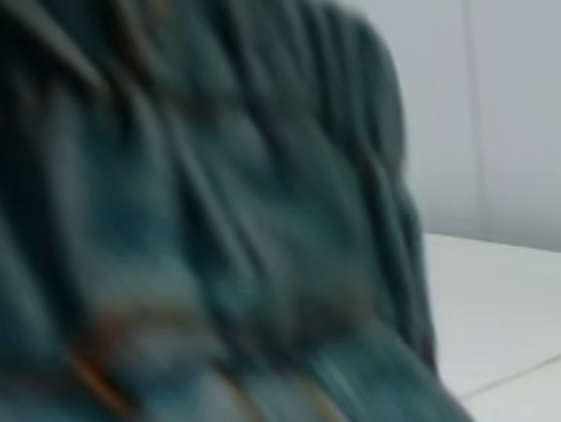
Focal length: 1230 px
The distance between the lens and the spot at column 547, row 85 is 34 in.
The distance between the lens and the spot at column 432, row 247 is 36 in.
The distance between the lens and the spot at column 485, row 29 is 36 in.
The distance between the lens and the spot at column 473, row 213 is 38 in.
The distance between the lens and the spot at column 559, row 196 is 35 in.
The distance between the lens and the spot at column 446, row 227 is 39 in.
